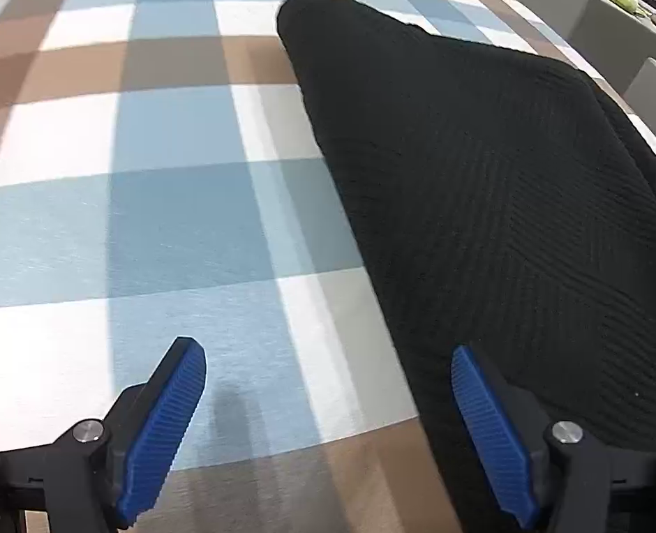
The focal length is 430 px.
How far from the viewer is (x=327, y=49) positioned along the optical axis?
223 millimetres

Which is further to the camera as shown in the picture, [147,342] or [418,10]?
[418,10]

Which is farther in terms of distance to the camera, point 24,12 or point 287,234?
point 24,12

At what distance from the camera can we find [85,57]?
9.24 inches

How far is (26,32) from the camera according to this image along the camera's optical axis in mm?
243

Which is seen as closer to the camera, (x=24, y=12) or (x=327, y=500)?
(x=327, y=500)

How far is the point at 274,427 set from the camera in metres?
0.14

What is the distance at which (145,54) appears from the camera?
24.7cm

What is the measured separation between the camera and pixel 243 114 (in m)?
0.23

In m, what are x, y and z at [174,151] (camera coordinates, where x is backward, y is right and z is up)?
(-0.203, -0.078, 0.058)

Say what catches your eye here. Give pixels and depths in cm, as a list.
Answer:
- black garment (513, 227): 17.5 cm
- checked cloth (59, 185): 17.6 cm

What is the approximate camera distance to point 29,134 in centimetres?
18.9

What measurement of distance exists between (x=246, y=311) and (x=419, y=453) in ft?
0.28

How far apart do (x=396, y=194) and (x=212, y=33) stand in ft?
0.68

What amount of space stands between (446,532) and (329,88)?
0.693 feet

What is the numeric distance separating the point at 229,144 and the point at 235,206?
4.2cm

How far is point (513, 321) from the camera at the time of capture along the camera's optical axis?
0.495 ft

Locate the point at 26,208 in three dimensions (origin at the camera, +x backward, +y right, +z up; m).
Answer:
(-0.165, -0.141, 0.025)
